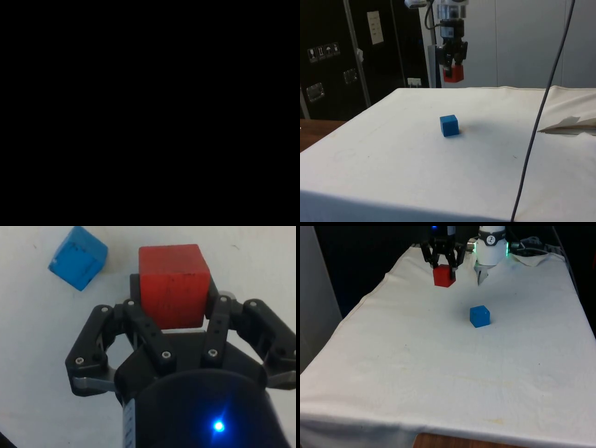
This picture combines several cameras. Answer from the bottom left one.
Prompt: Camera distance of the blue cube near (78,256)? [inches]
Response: 14.2 inches.

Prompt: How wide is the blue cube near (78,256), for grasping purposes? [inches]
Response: 2.0 inches.

